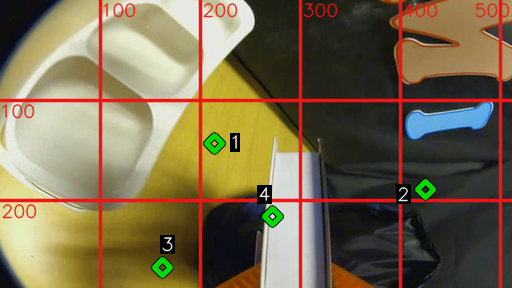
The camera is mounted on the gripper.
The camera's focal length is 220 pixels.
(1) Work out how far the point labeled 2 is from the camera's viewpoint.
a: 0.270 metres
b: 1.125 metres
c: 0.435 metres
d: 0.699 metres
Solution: d
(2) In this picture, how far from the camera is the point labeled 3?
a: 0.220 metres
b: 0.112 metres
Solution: a
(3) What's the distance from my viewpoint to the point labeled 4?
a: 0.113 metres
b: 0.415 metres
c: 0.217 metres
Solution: a
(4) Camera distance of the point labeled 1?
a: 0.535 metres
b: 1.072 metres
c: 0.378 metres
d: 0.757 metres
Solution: c
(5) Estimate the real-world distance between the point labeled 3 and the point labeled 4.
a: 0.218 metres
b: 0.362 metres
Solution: a
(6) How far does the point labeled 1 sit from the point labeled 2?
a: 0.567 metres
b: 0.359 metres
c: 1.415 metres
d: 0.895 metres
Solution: d
